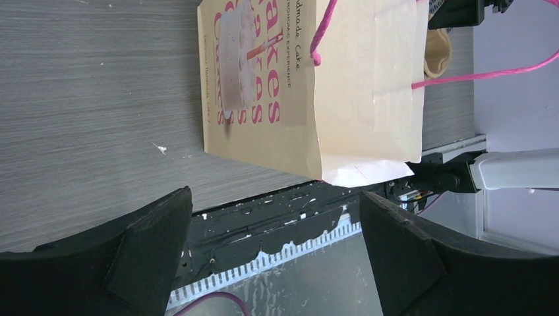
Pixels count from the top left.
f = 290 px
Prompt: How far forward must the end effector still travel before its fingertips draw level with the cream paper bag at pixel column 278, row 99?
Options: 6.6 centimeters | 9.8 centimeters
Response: 9.8 centimeters

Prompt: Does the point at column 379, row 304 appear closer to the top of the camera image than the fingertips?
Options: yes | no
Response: no

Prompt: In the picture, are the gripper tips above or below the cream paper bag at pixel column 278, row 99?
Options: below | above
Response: below

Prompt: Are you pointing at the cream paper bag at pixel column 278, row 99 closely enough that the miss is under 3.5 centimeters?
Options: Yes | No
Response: Yes

